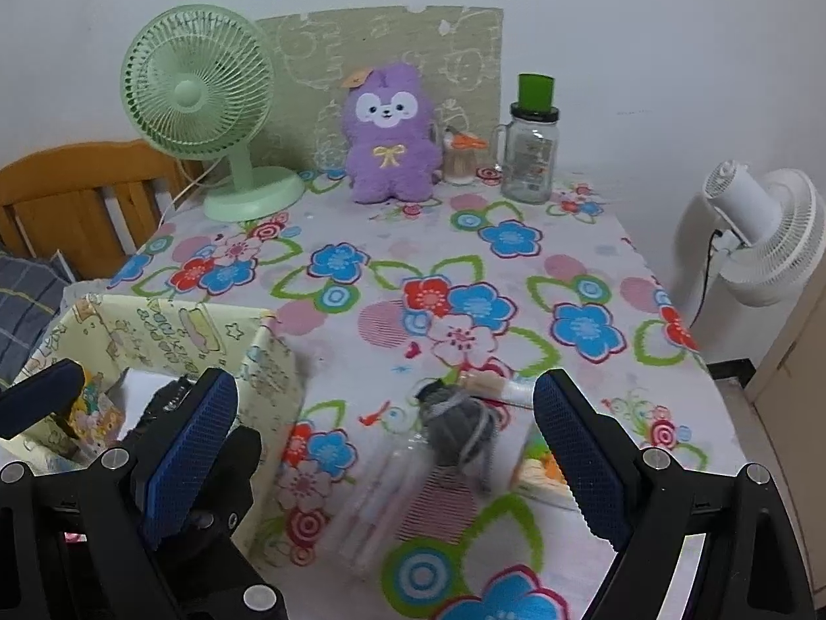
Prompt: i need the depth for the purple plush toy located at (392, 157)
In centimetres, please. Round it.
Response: Roughly 57 cm

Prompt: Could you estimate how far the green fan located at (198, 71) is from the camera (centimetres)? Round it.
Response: Roughly 42 cm

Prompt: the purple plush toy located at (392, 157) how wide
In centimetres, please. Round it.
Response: Roughly 13 cm

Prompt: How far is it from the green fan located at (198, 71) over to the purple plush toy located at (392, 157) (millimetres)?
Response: Roughly 293 mm

